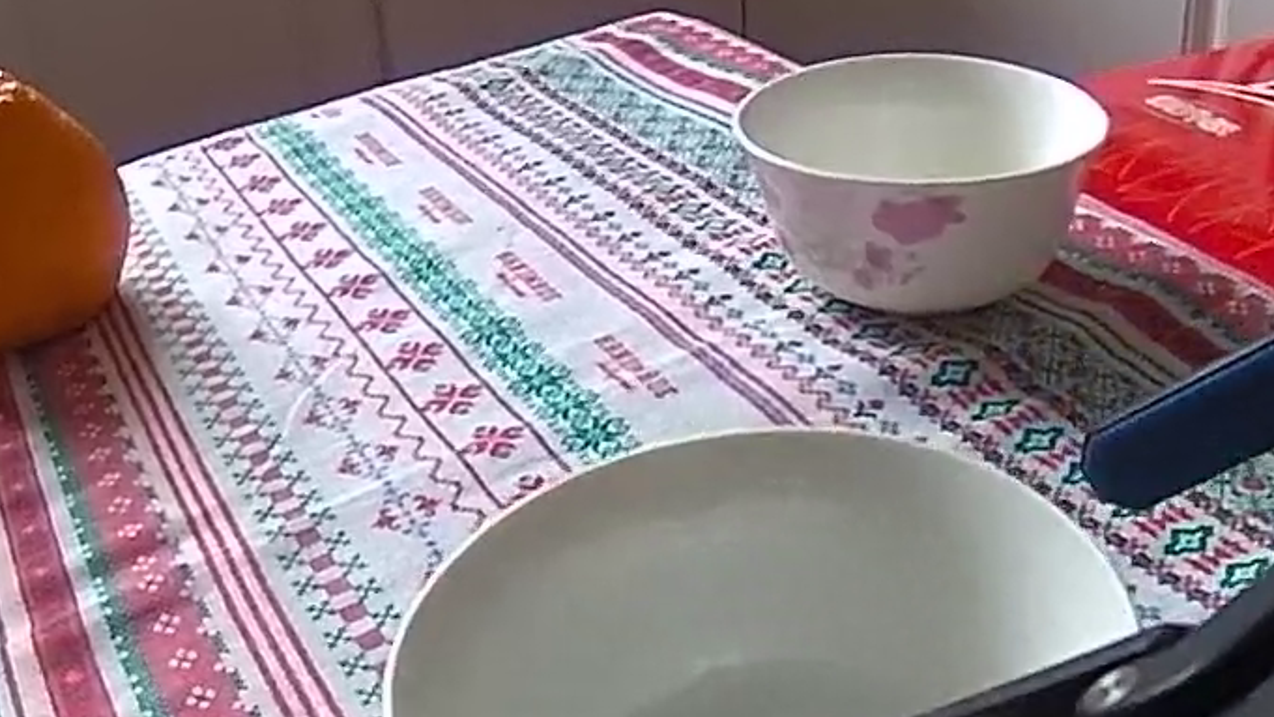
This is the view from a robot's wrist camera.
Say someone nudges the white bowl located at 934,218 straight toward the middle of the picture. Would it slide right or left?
left

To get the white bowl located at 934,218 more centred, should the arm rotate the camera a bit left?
no

